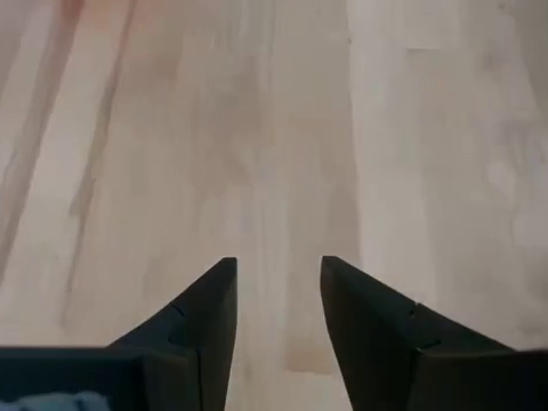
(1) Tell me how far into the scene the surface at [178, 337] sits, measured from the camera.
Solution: Approx. 60 millimeters
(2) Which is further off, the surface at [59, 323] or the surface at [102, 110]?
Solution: The surface at [102, 110]
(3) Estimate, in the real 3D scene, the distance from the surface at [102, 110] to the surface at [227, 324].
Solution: Approx. 246 millimeters
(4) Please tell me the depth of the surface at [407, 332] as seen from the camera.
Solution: Approx. 65 millimeters
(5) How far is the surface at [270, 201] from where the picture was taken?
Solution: Approx. 251 millimeters
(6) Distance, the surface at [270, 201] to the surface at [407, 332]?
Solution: Approx. 190 millimeters
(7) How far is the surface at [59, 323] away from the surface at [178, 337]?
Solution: Approx. 200 millimeters
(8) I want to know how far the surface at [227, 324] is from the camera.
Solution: Approx. 82 millimeters
